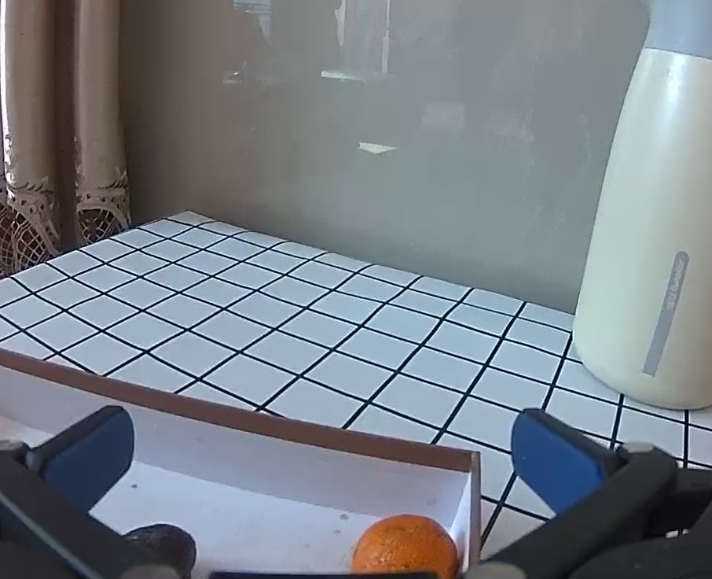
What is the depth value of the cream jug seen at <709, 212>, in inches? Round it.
12 in
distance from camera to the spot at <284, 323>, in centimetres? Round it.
42 cm
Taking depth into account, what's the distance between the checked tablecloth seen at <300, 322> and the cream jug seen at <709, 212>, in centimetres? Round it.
29 cm
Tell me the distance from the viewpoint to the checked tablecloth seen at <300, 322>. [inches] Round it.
17 in
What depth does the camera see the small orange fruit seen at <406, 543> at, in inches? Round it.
8 in
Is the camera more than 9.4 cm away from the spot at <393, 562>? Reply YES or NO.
YES
